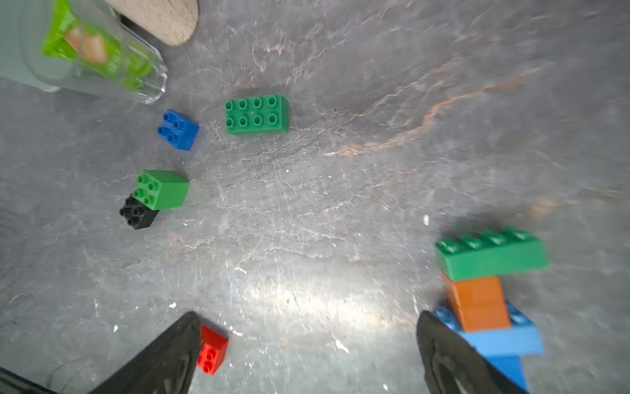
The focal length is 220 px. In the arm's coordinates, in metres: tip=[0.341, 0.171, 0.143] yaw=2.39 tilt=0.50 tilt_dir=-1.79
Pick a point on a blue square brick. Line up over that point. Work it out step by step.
Blue square brick: pixel (178, 129)
Where the gripper would land: (345, 244)
Error right in the image: about -0.189 m
Error up in the image: about 0.114 m
Image right, in the arm's axes = (cos(yaw), sin(yaw)) = (cos(2.39), sin(2.39)) = (-0.731, 0.683)
Image up, in the arm's axes = (-sin(yaw), cos(yaw)) = (-0.683, -0.731)
Move = error right * image right + error up * image up = -0.189 * (-0.731, 0.683) + 0.114 * (-0.683, -0.731) = (0.060, -0.212) m
Target = tip + move = (0.341, 0.171) + (0.060, -0.212) = (0.401, -0.041) m
Distance to move = sqrt(0.060^2 + (-0.212)^2) = 0.220 m
Lined up before the move (within 0.02 m)? 0.220 >= 0.02, so no
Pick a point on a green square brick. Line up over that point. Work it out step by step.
Green square brick: pixel (161, 189)
Where the gripper would land: (345, 244)
Error right in the image: about -0.195 m
Error up in the image: about 0.050 m
Image right, in the arm's axes = (cos(yaw), sin(yaw)) = (cos(2.39), sin(2.39)) = (-0.731, 0.683)
Image up, in the arm's axes = (-sin(yaw), cos(yaw)) = (-0.683, -0.731)
Move = error right * image right + error up * image up = -0.195 * (-0.731, 0.683) + 0.050 * (-0.683, -0.731) = (0.108, -0.170) m
Target = tip + move = (0.341, 0.171) + (0.108, -0.170) = (0.449, 0.001) m
Distance to move = sqrt(0.108^2 + (-0.170)^2) = 0.201 m
Lined up before the move (within 0.02 m)? 0.201 >= 0.02, so no
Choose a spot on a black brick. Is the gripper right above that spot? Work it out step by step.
Black brick: pixel (138, 213)
Where the gripper would land: (345, 244)
Error right in the image: about -0.247 m
Error up in the image: about 0.022 m
Image right, in the arm's axes = (cos(yaw), sin(yaw)) = (cos(2.39), sin(2.39)) = (-0.731, 0.683)
Image up, in the arm's axes = (-sin(yaw), cos(yaw)) = (-0.683, -0.731)
Move = error right * image right + error up * image up = -0.247 * (-0.731, 0.683) + 0.022 * (-0.683, -0.731) = (0.166, -0.185) m
Target = tip + move = (0.341, 0.171) + (0.166, -0.185) = (0.507, -0.014) m
Distance to move = sqrt(0.166^2 + (-0.185)^2) = 0.249 m
Lined up (within 0.02 m)? 0.249 >= 0.02, so no
